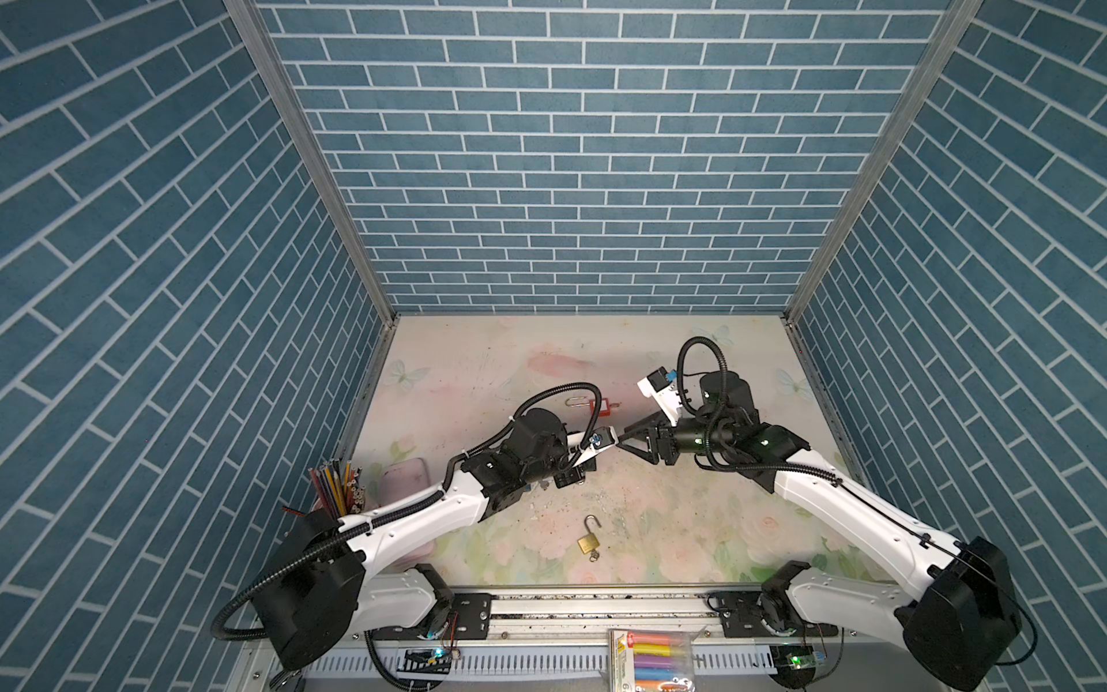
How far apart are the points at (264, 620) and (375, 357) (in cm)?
85.5
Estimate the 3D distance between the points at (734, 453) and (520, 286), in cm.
78.3
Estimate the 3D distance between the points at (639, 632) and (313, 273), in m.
0.959
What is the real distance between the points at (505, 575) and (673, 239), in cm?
85.0
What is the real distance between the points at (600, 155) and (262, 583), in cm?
89.2
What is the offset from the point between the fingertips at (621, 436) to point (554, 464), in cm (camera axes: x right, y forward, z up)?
-11.5, -5.1, -3.6
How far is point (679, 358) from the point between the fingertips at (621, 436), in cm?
18.2
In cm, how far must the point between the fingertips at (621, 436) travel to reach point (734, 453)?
20.7
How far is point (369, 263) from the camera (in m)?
1.113
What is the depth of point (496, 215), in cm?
102.8
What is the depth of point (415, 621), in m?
0.622
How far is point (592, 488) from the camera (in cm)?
90.9
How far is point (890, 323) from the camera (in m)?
0.892
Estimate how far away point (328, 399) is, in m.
0.975
